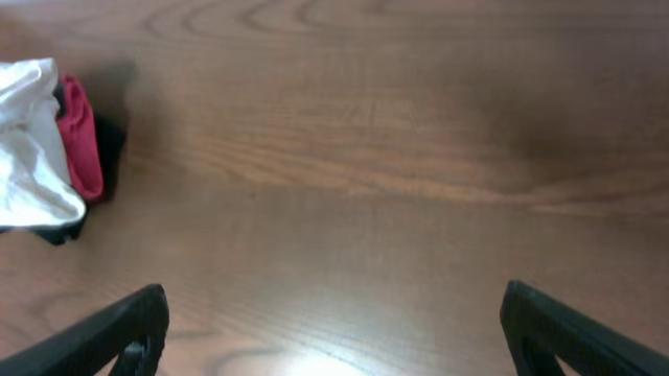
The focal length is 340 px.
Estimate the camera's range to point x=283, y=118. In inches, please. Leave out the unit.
17.1

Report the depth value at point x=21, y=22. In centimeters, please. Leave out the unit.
69.1

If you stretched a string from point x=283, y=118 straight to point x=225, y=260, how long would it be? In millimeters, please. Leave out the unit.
191

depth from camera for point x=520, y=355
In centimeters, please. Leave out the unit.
8.7

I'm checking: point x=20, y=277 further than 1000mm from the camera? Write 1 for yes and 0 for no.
0

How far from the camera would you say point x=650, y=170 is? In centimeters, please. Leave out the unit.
30.2

